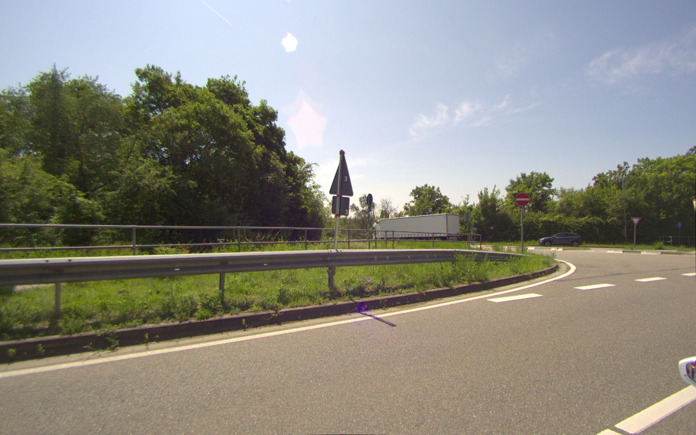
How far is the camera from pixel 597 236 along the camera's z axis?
4217 cm

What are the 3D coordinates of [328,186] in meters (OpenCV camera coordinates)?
(-0.43, -0.63, 6.97)

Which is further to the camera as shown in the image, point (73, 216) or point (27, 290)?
point (73, 216)

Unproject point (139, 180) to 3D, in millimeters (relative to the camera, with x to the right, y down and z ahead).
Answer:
(-9515, -1709, 16086)

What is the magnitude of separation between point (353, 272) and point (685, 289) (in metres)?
7.63

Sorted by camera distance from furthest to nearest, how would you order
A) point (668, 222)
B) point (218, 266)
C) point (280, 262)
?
point (668, 222) → point (280, 262) → point (218, 266)

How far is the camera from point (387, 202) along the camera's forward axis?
7374cm

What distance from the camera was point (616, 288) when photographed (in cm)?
820

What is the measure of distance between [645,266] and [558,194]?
41.1 metres

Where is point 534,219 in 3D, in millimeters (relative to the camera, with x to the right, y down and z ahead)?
(23596, -21, 45736)

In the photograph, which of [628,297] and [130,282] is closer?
[130,282]

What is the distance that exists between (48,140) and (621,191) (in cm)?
5412

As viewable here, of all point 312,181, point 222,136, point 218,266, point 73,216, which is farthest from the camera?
point 312,181

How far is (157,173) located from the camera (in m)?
17.1

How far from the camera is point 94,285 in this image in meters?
6.10

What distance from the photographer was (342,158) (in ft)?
21.1

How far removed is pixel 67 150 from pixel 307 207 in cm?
1466

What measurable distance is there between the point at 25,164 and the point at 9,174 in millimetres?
2454

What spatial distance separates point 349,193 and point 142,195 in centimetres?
1385

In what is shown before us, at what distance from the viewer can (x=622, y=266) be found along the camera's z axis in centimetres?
1239

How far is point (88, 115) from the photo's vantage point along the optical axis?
18393mm

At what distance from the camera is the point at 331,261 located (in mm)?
6597

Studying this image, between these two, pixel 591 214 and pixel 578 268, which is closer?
pixel 578 268
